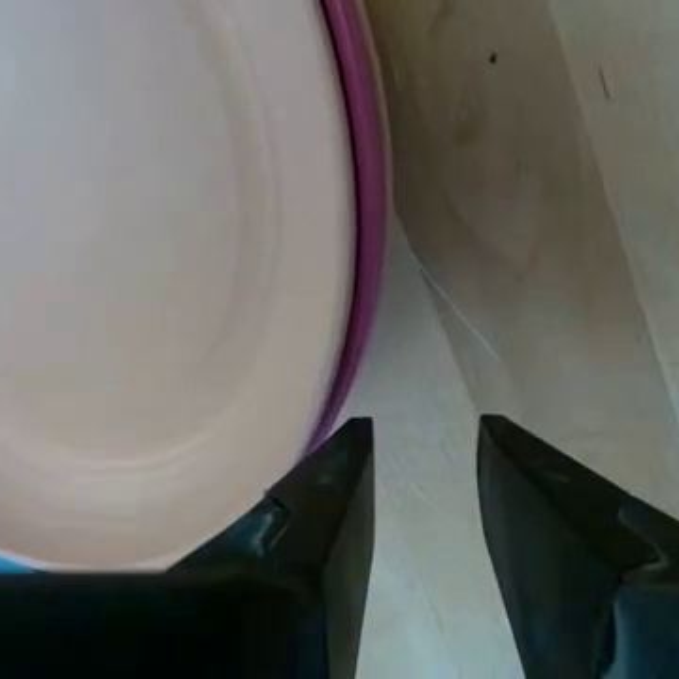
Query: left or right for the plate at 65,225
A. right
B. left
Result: B. left
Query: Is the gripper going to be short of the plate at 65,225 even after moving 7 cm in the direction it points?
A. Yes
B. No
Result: B. No
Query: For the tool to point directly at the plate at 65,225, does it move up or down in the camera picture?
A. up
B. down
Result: A. up
